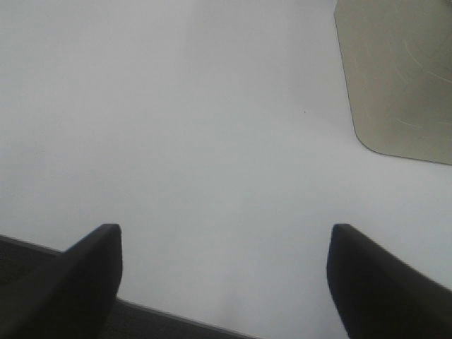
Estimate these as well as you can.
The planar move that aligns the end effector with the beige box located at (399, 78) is 18.2 centimetres to the right and 1.7 centimetres up.
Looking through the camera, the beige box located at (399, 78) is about 36.3 centimetres away.
